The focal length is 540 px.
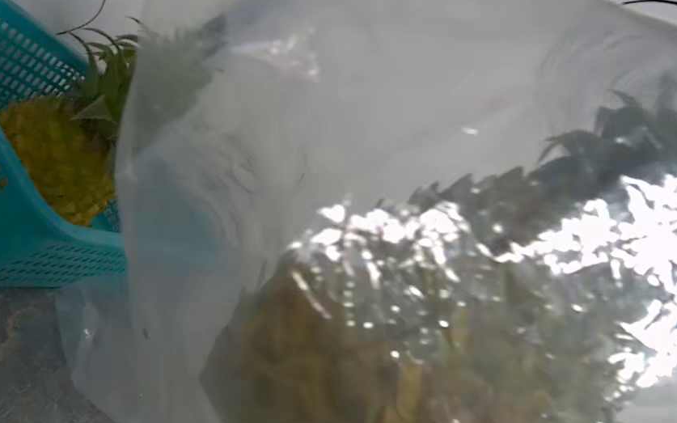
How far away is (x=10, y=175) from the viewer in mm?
319

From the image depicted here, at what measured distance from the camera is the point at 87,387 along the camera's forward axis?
0.432 metres

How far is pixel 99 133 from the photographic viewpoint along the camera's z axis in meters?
0.374

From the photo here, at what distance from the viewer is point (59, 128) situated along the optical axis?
1.208ft

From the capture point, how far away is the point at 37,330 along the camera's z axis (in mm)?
422

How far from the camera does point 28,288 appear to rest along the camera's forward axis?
0.442 m
